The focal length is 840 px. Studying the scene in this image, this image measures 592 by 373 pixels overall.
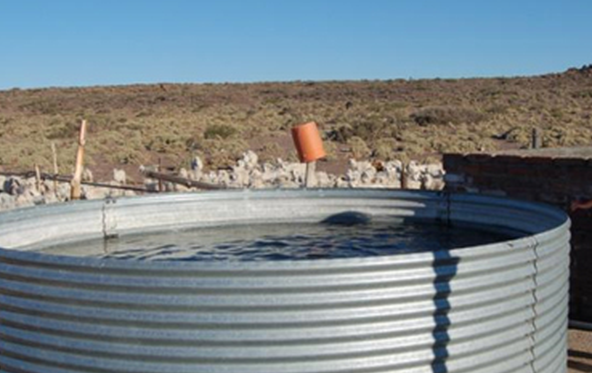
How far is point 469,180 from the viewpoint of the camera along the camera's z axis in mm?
8012

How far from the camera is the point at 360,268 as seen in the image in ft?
12.7

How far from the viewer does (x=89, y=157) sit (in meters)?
31.2

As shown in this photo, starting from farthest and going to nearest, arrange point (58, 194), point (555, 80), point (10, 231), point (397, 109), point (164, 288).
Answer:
1. point (555, 80)
2. point (397, 109)
3. point (58, 194)
4. point (10, 231)
5. point (164, 288)

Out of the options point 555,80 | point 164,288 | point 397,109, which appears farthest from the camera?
point 555,80

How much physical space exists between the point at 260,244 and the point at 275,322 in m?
3.25

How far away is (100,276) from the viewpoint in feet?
13.1

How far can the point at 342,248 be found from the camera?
22.0ft

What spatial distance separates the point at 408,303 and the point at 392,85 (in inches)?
2650

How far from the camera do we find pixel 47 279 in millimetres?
4173

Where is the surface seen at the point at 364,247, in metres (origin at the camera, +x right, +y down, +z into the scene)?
(0.55, 0.49, 6.71)

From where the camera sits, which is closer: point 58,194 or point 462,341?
point 462,341

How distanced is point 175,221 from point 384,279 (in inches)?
156

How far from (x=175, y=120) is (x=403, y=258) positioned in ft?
145

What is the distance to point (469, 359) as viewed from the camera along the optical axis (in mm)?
4171

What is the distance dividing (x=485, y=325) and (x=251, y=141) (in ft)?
104

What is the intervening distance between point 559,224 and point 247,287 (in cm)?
236

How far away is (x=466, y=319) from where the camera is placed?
4146 mm

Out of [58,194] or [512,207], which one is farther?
[58,194]

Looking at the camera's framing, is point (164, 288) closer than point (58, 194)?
Yes

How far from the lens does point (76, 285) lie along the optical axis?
406 cm

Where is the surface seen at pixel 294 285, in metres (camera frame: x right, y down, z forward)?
(-0.01, 0.45, 3.82)

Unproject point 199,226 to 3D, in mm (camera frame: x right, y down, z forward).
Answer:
(-864, 364, 7739)
